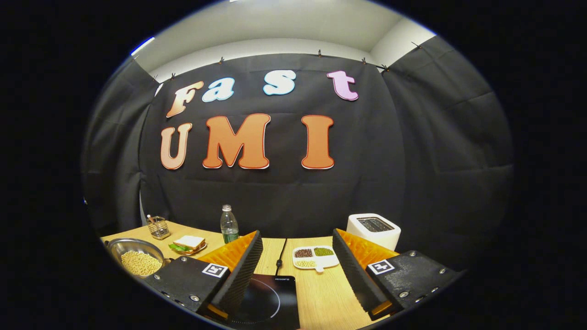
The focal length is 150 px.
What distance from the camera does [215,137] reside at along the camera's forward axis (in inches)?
26.41

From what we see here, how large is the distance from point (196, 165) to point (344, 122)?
0.842 m

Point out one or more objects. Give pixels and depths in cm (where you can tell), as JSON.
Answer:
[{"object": "white toaster", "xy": [374, 229], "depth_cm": 31.4}, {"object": "plate", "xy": [202, 248], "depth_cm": 40.8}, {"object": "water bottle", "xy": [228, 224]}, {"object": "pot", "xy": [114, 245]}, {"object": "cooktop", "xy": [268, 303]}]

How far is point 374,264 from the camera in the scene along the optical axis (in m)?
0.063

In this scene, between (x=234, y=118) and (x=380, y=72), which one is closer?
(x=234, y=118)

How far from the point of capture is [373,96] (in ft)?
2.390

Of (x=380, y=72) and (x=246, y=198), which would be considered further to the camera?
(x=380, y=72)

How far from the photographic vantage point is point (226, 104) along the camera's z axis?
0.690 m

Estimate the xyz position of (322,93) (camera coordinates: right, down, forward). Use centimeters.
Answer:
(16.1, -47.6, 71.0)

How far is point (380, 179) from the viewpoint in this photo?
0.692m

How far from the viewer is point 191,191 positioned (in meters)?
0.667

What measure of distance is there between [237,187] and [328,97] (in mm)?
723

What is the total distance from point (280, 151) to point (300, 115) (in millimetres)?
233

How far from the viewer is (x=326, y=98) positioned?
2.335ft

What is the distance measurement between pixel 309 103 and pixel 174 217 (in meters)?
1.142

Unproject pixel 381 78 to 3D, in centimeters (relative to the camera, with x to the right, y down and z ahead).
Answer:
(65.3, -75.7, 73.8)

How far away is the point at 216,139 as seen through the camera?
0.671 m
